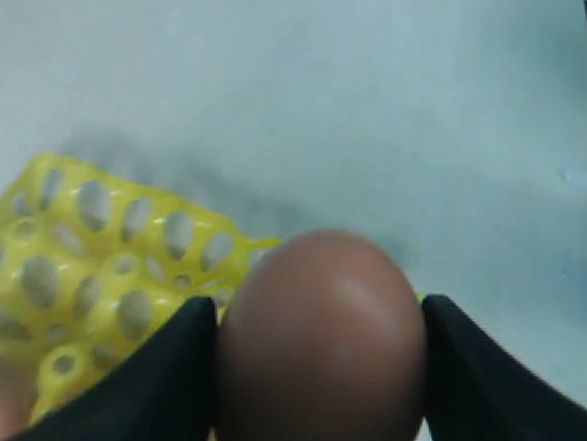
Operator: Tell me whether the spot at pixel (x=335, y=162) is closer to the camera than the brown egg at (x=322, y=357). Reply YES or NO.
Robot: NO.
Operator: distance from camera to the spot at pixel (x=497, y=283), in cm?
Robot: I'd estimate 37.6 centimeters.
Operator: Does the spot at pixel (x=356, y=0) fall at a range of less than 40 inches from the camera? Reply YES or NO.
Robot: YES.
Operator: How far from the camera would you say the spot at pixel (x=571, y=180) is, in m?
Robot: Maybe 0.449 meters.
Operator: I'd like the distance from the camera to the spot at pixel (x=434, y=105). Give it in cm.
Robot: 45.9 centimeters from the camera.
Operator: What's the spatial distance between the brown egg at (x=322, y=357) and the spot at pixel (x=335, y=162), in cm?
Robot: They're about 31.2 centimeters apart.
